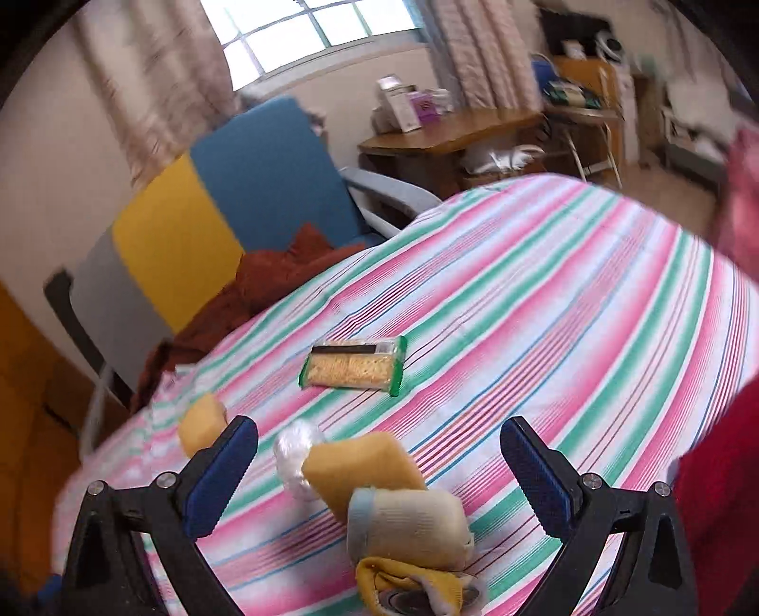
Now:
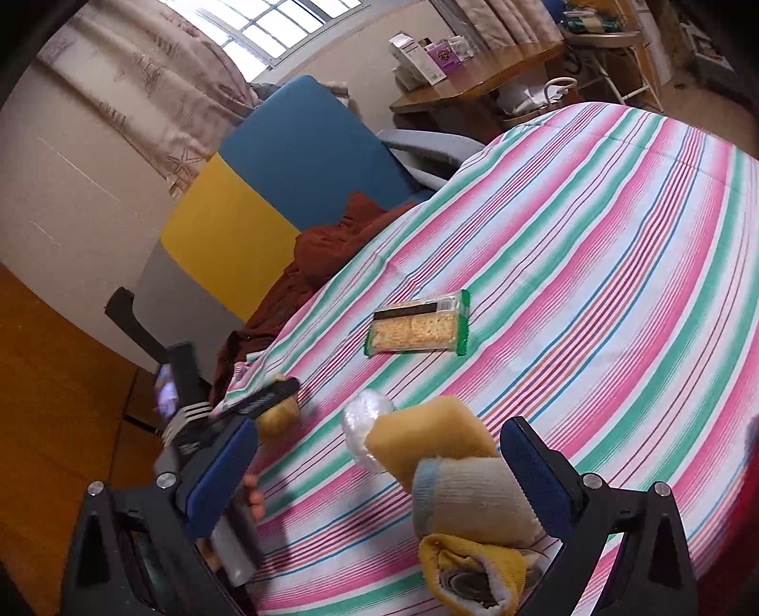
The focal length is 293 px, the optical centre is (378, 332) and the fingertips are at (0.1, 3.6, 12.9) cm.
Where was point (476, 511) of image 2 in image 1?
[411, 538]
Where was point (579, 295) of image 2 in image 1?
[512, 352]
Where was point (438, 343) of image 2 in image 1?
[373, 383]
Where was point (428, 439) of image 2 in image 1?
[363, 470]
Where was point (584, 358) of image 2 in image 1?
[512, 408]
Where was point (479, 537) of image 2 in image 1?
[414, 561]
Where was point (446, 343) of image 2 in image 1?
[380, 384]
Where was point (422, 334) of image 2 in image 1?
[359, 373]
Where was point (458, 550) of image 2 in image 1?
[395, 572]
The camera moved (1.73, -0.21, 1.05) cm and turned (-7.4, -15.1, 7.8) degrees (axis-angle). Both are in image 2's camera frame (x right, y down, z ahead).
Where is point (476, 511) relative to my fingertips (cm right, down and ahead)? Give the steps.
Match in image 1: (411, 538)
Lens distortion: too large to triangulate
Depth ≈ 12.4 cm
Right of the camera ≈ 5.1 cm
Down from the camera ≈ 9.3 cm
From the fingertips = (right, down, depth) - fingertips = (5.1, 9.3, 12.4) - (0.1, 3.6, 12.9) = (5.0, 5.7, -0.5) cm
Would closing now pinch that exact spot? no
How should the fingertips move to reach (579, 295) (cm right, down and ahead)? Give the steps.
Match in image 1: (512, 352)
Lens distortion: too large to triangulate
Depth ≈ 19.0 cm
Right of the camera ≈ 16.0 cm
Down from the camera ≈ -2.9 cm
From the fingertips = (right, down, depth) - fingertips = (16.0, -2.9, 19.0) - (0.1, 3.6, 12.9) = (15.9, -6.5, 6.1) cm
Would closing now pinch that exact spot? no
